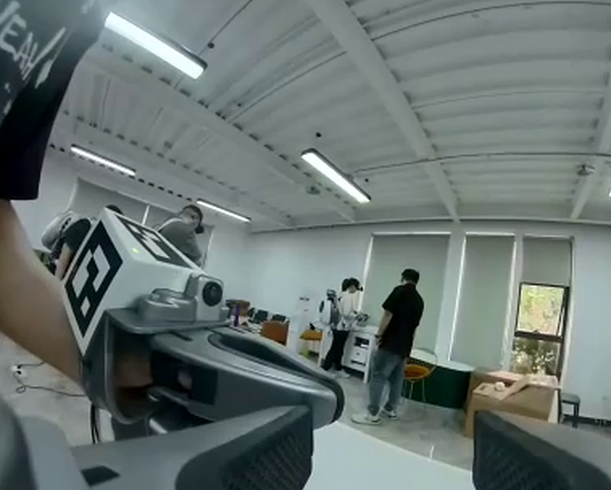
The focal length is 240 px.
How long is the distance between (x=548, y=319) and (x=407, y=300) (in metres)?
2.441

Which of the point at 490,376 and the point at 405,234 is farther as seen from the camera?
the point at 405,234

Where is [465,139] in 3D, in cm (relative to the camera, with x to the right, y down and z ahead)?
(159.9, -122.7, 223.1)

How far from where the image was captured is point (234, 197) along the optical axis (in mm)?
5434

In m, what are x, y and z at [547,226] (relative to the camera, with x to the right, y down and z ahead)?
(3.535, -0.497, 2.577)

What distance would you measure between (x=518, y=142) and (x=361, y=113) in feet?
5.448

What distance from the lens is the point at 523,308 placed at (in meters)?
2.539

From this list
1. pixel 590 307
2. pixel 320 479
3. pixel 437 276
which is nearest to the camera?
pixel 320 479

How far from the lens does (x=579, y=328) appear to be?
1.795 metres

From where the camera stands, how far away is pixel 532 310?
2431 millimetres

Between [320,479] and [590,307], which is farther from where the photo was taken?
[590,307]

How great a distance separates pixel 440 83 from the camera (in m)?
1.770

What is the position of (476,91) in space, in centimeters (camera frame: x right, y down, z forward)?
(131.7, -141.6, 166.3)

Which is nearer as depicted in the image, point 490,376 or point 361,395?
point 490,376

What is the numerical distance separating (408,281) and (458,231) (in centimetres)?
200.8

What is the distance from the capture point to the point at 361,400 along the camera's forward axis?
2.596 m

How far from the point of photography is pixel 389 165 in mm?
3086

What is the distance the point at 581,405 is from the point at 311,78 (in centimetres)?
504.8

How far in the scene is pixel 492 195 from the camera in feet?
9.575

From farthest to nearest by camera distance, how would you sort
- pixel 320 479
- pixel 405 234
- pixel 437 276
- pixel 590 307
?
pixel 405 234
pixel 437 276
pixel 590 307
pixel 320 479

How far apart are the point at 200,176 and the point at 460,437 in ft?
19.220

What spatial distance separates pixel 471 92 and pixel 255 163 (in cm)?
325.4

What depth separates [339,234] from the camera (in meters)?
4.998
